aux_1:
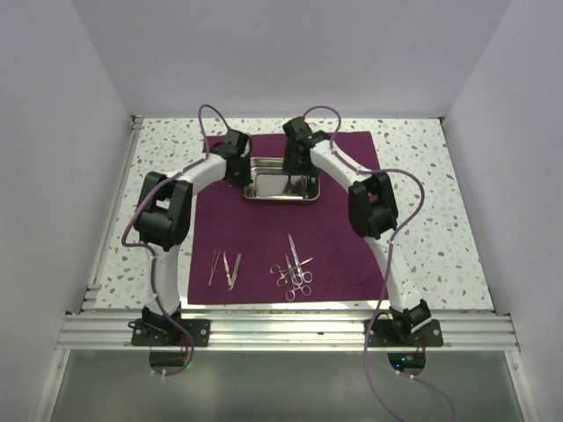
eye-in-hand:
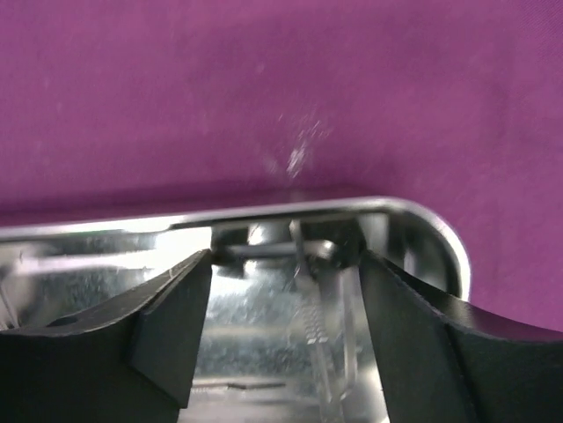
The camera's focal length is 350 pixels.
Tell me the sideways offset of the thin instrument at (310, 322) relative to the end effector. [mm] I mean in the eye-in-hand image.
11 millimeters right
